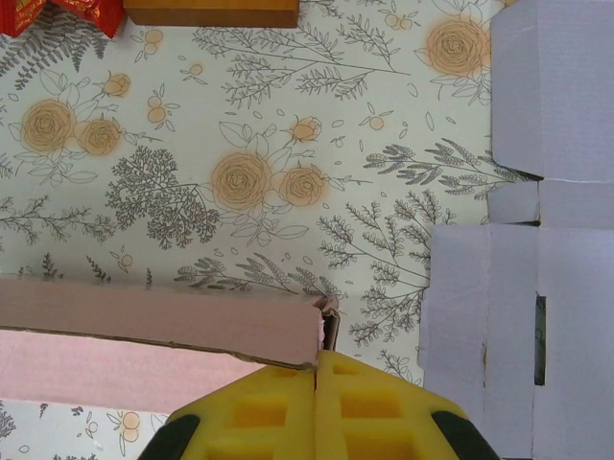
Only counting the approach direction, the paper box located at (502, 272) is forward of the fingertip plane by 11 cm.
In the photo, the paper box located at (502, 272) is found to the right of the gripper.
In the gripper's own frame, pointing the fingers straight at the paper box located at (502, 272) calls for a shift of 11 cm right and 4 cm down.
